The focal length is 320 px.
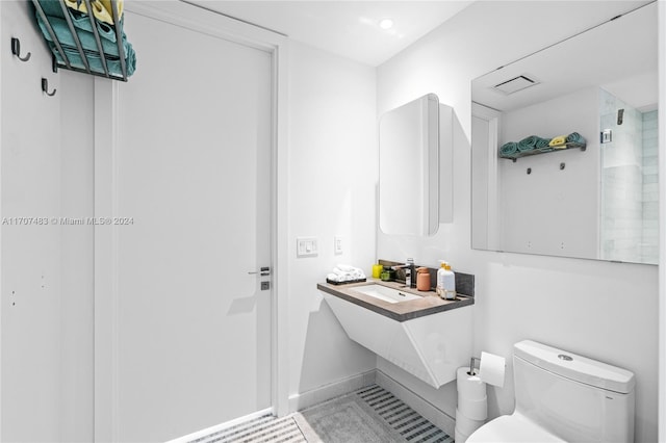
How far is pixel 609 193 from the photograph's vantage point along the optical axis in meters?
1.23

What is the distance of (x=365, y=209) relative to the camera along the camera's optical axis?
7.89ft

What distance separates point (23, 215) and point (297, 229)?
1.32 metres

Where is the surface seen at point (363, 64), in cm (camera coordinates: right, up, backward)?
(23, 115, -238)

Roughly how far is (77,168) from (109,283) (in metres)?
0.57

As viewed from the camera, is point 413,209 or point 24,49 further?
point 413,209

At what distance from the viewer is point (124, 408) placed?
1.65 m

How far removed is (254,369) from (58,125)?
164 centimetres

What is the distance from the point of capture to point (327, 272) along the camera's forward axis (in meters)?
2.24

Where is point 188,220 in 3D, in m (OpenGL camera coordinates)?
(-0.80, 0.00, -1.80)

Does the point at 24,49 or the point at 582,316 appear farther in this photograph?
the point at 582,316

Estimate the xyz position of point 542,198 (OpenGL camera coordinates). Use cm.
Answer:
(94, 10, -145)

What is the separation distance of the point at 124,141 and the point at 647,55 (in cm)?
224

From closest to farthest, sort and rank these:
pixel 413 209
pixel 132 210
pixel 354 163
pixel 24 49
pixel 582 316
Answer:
pixel 24 49, pixel 582 316, pixel 132 210, pixel 413 209, pixel 354 163

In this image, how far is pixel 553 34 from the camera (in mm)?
1417

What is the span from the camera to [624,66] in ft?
3.98

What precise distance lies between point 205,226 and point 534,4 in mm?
1963

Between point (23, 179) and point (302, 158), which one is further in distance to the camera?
point (302, 158)

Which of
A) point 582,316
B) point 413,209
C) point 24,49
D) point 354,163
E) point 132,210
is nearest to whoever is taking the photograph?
point 24,49

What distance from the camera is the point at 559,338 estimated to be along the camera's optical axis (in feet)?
4.58

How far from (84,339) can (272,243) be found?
1.04m

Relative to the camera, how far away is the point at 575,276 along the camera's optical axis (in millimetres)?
1346

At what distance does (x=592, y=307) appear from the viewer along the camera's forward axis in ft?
4.25
